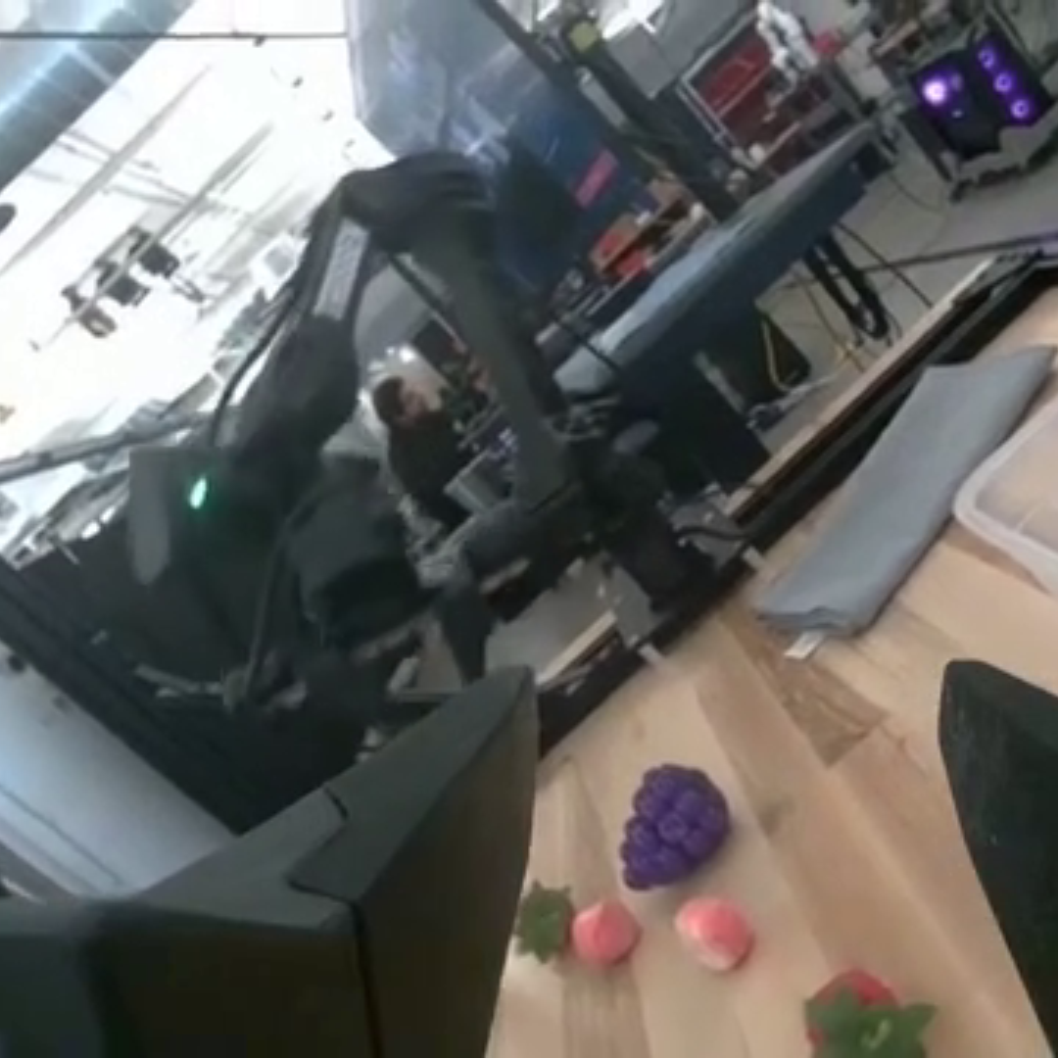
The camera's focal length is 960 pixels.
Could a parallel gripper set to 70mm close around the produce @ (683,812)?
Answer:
Yes
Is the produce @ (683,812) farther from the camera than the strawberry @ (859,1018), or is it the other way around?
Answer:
The produce
